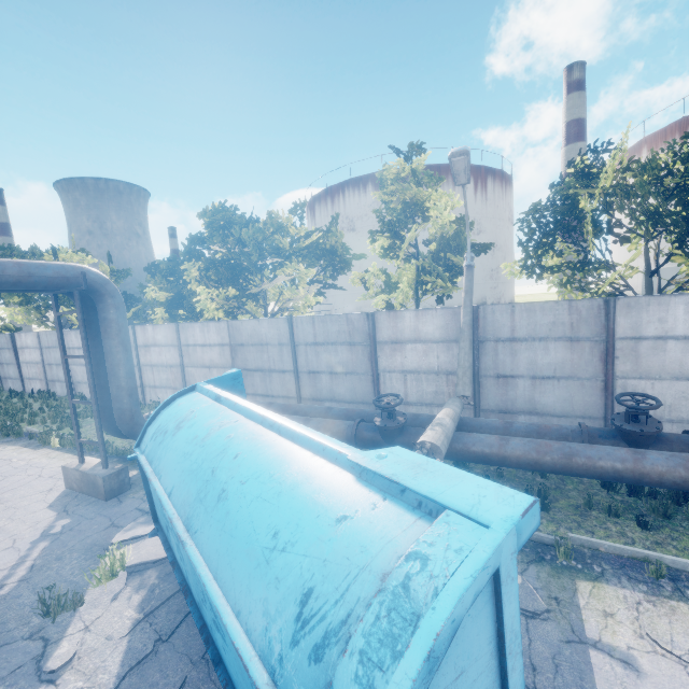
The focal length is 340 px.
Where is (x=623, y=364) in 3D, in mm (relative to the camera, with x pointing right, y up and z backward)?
(6361, -453, -7844)

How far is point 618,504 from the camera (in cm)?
596

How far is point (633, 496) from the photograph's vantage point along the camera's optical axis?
656cm

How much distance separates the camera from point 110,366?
8.28 metres

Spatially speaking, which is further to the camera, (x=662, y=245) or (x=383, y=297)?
(x=662, y=245)

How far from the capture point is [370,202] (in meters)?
73.8

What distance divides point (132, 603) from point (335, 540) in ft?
15.6

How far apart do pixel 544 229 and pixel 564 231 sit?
690 mm

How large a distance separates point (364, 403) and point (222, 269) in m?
8.52

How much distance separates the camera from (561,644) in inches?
156

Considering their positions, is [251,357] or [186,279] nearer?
[251,357]

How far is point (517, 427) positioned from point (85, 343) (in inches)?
378

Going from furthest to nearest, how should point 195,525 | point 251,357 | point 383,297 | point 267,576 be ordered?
point 383,297
point 251,357
point 195,525
point 267,576

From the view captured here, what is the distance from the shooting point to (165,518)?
4.75m

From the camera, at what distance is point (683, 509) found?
6.10 meters

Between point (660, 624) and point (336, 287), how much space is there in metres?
14.0

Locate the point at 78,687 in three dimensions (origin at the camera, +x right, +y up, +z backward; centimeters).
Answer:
(-300, -386, -388)

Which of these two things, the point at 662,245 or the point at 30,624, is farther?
the point at 662,245

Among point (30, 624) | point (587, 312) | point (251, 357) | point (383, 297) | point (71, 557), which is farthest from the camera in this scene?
point (383, 297)

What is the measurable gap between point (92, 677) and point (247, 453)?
334 centimetres

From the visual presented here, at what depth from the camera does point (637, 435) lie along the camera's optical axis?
6.16 m

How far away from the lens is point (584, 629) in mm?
4113

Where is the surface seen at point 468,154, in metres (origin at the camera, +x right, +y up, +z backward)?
(2.85, 4.36, -7.90)
